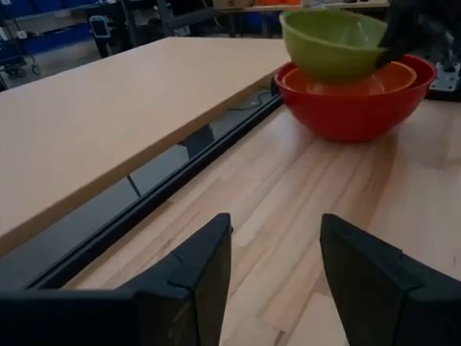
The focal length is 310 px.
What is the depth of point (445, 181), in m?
0.43
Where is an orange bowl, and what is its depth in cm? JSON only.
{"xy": [358, 86], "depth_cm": 46.4}
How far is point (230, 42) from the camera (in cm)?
120.5
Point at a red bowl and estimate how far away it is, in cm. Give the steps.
Position in the image: (353, 110)
Opposite edges: (286, 104), (425, 95)
Size in pixels = √((425 - 286)² + (104 - 95)²) = 139 px
Physical size ≈ 21.2 cm
Distance = focal length × physical size / size in pixels = 310 × 21.2 / 139 = 47.3 cm
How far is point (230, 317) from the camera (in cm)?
29.9
